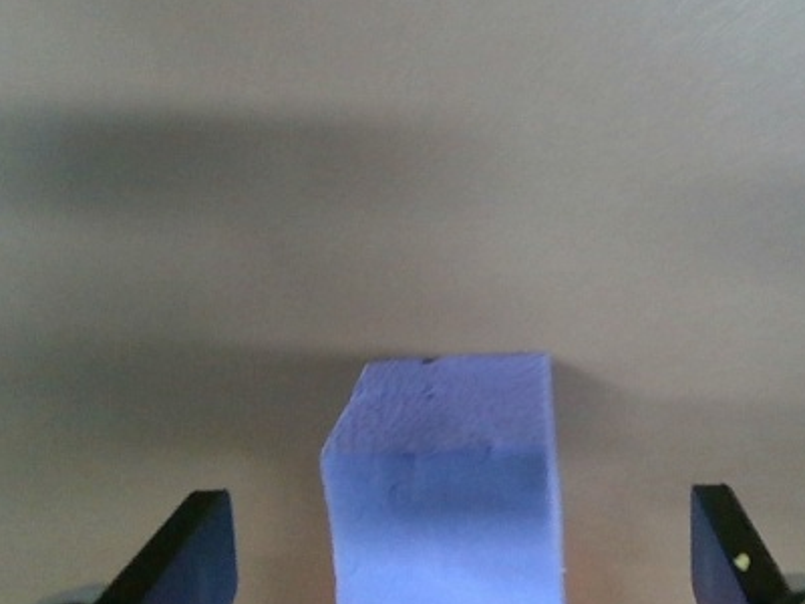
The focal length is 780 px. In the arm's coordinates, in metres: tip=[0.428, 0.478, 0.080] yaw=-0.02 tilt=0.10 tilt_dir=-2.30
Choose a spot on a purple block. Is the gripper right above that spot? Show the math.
Purple block: pixel (447, 502)
Going straight down, the gripper lands at: (474, 451)
Offset right in the image: about -0.007 m
Offset up in the image: about -0.011 m
Image right, in the arm's axes = (cos(yaw), sin(yaw)) = (cos(-0.02), sin(-0.02)) = (1.000, -0.020)
Image up, in the arm's axes = (-sin(yaw), cos(yaw)) = (0.020, 1.000)
Move = offset right * image right + offset up * image up = -0.007 * (1.000, -0.020) + (-0.011) * (0.020, 1.000) = (-0.007, -0.011) m
Goal = tip + move = (0.428, 0.478) + (-0.007, -0.011) = (0.421, 0.467) m
Length of the move = sqrt((-0.007)^2 + (-0.011)^2) = 0.013 m
Lined up (within 0.02 m)? 0.013 < 0.02, so yes
